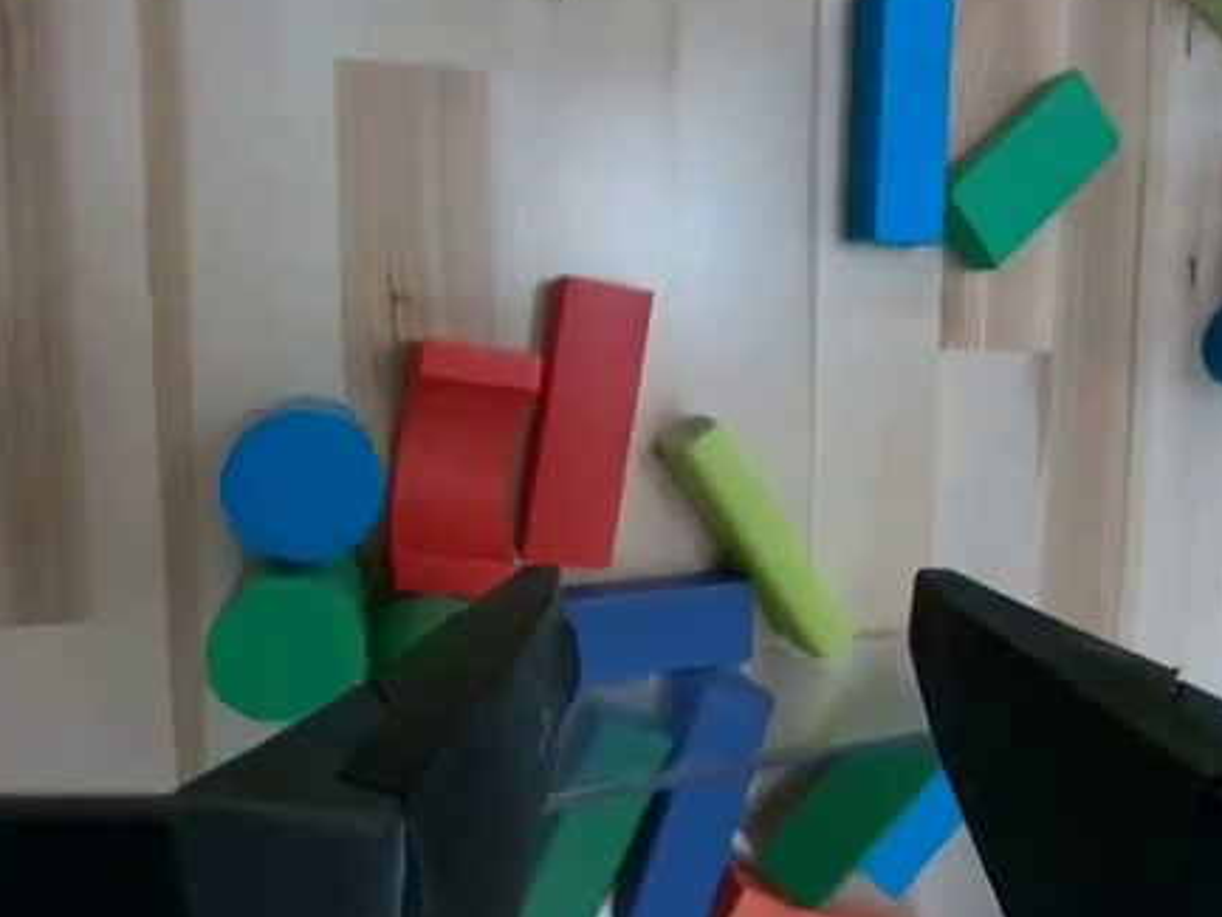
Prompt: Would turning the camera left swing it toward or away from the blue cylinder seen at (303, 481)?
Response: toward

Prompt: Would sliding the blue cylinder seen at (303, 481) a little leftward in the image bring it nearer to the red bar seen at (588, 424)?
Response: no

